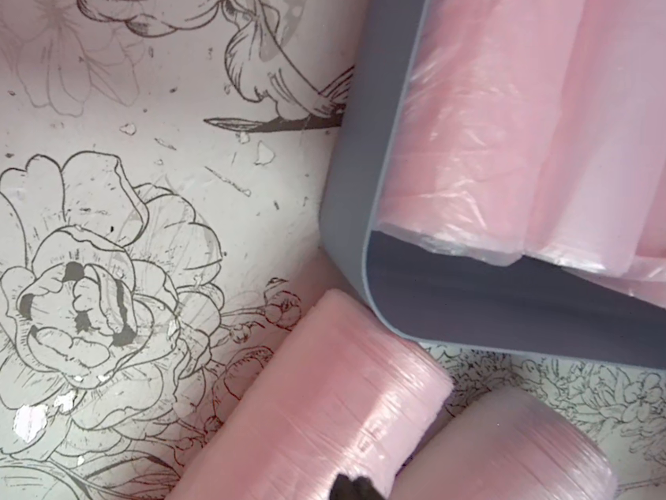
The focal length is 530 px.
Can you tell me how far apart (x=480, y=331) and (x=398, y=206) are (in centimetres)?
5.8

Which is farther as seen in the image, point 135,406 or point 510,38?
point 135,406

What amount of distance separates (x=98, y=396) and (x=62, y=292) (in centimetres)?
3.9

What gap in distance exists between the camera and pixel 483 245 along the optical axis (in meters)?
0.171

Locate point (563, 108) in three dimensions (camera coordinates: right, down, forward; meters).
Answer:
(0.060, -0.038, 0.174)

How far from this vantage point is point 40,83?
0.144 meters

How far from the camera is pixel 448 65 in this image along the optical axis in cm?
15.8

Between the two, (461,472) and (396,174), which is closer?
(396,174)

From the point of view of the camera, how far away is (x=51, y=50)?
14.3 cm

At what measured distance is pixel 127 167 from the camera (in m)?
0.163

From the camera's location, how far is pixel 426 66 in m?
0.159

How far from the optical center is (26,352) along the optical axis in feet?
0.530

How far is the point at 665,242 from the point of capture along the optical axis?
20.7cm

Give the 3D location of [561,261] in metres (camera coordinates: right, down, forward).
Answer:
(0.064, 0.002, 0.191)

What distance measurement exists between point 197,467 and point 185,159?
0.323ft

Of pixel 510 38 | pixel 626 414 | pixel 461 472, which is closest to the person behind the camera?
pixel 510 38

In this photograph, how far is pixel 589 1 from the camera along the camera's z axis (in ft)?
0.555

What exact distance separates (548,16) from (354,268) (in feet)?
0.265

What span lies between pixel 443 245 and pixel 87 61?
117mm

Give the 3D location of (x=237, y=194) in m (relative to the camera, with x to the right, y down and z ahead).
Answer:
(-0.034, -0.018, 0.183)

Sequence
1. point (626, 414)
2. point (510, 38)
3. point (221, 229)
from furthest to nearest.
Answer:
1. point (626, 414)
2. point (221, 229)
3. point (510, 38)

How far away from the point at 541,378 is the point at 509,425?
0.048m
